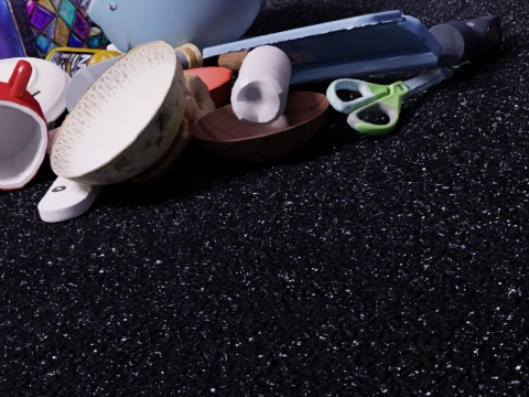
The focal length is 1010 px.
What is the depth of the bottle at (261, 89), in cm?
86.4
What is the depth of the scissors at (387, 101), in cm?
87.6
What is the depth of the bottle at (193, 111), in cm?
94.5
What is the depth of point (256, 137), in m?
0.840
